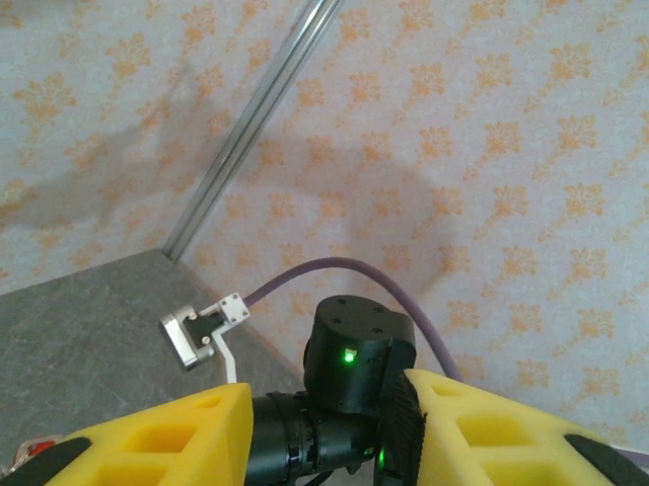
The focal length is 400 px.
- Which one is farther, camera-wise: the point at (510, 243) or the point at (179, 195)? Answer in a sentence.
- Given the point at (510, 243) and the point at (179, 195), the farther one from the lens is the point at (179, 195).
- Would you say the point at (166, 101) sits under 840 mm away from the camera?
- yes
- How far is the point at (636, 341) from me, looking through this camera? Answer in a sentence.
- The point at (636, 341) appears at a camera distance of 582 mm.
- Quick one: depth of the point at (555, 67)? Answer in a sentence.
- The camera is separated from the point at (555, 67) by 546 mm.
- Which is the far one, the point at (236, 153) or the point at (590, 105)? Answer in a sentence.
- Of the pair the point at (236, 153) and the point at (590, 105), the one farther out is the point at (236, 153).
- how far between the point at (590, 105) and the point at (166, 101)
Reply in plain English.
- Straight-line distance, the point at (590, 105) to the point at (166, 101): 572 mm.
